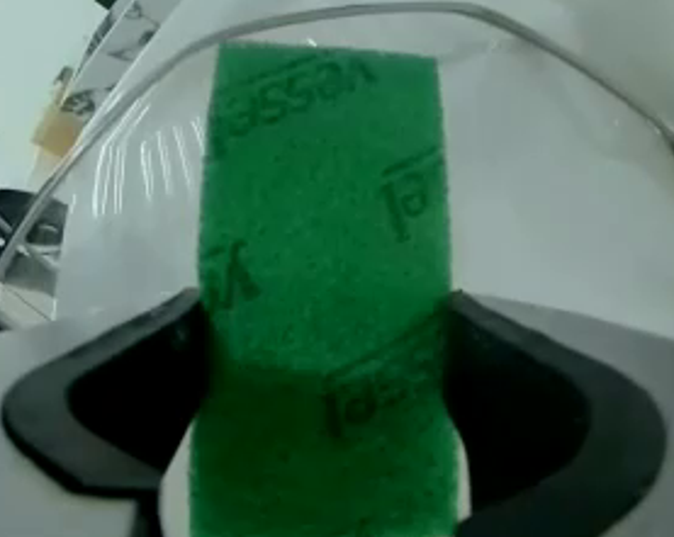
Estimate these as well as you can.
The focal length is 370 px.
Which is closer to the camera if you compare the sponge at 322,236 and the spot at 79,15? sponge at 322,236
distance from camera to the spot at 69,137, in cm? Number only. 281.8
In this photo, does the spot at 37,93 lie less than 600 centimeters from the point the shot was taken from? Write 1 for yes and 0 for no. 1
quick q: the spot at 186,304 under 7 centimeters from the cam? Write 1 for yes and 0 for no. 0
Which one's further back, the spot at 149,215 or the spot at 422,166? spot at 149,215
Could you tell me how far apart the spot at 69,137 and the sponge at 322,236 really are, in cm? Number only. 385.0
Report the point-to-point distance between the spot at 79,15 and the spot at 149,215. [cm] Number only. 395.7
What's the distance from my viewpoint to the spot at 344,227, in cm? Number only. 10.4
